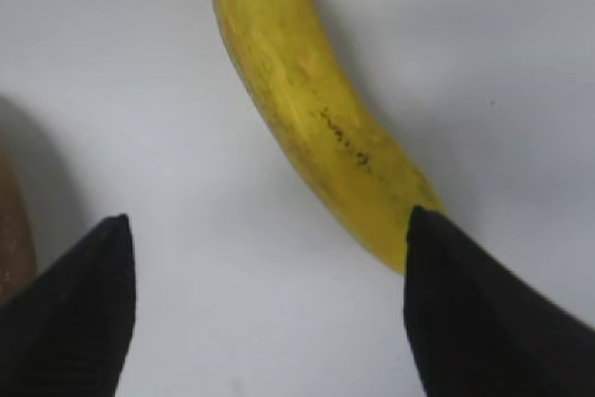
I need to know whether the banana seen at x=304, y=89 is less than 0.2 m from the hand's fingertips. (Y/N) Y.
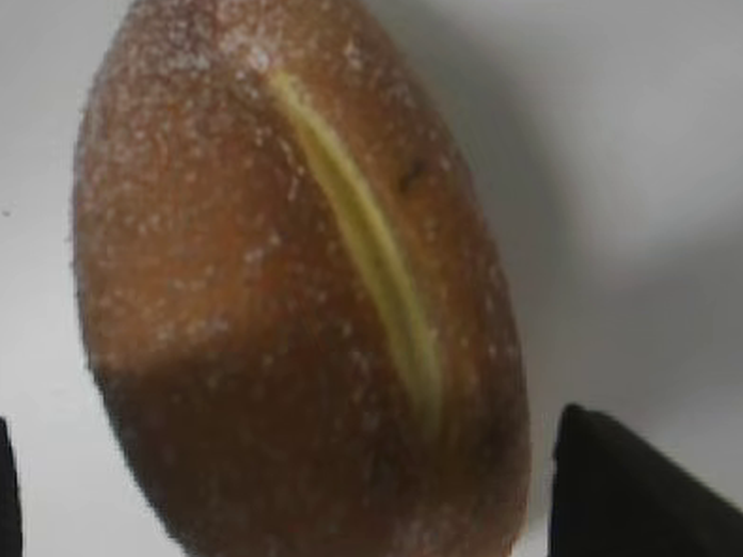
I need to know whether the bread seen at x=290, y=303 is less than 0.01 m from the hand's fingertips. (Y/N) N.
